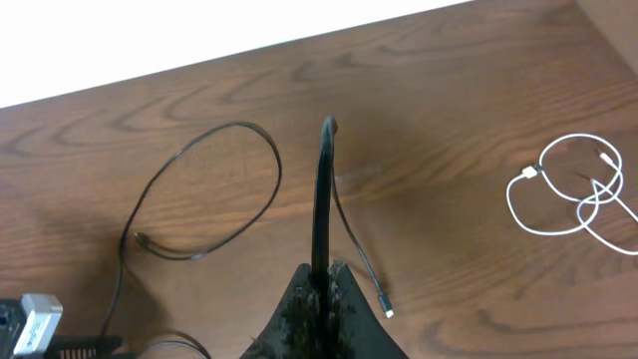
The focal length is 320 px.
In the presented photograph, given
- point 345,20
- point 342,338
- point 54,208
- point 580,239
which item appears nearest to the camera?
point 342,338

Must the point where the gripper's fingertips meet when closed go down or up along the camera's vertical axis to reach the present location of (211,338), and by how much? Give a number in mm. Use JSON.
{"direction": "down", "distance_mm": 176}

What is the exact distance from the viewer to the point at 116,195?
1.704 ft

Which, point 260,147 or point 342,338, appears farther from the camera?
point 260,147

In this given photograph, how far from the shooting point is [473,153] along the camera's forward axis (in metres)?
0.503

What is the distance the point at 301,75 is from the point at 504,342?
20.04 inches

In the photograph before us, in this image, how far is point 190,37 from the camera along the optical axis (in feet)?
1.877

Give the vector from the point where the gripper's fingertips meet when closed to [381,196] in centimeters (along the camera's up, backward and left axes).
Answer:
(0.7, -39.0, -9.8)

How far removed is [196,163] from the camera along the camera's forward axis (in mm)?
534

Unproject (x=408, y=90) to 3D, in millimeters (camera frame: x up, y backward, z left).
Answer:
(153, -562, -160)

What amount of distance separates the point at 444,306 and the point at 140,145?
53.9 cm

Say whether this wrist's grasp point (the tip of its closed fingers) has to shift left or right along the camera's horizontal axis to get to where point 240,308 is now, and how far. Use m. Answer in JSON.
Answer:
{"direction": "left", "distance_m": 0.102}

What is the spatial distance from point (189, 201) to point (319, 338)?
48.6 cm

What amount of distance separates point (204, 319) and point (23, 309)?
19.7 cm

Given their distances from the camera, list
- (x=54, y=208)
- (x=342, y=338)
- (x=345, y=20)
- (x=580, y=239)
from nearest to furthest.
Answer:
1. (x=342, y=338)
2. (x=580, y=239)
3. (x=54, y=208)
4. (x=345, y=20)

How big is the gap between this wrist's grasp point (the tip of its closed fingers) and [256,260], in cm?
38.4

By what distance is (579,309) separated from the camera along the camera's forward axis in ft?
1.327

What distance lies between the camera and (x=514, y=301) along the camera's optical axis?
414mm

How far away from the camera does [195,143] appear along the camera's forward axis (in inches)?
21.67

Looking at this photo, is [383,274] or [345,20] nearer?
[383,274]

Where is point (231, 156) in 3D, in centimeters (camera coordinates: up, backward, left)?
(3.6, -53.4, 13.9)

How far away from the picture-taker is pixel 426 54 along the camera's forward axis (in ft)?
1.941

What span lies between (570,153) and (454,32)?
0.966ft

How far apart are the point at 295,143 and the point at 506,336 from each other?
0.396 m

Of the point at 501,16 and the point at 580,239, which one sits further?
the point at 501,16

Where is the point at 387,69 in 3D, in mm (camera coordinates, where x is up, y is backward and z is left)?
(197, -584, -129)

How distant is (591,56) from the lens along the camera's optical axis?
56.3cm
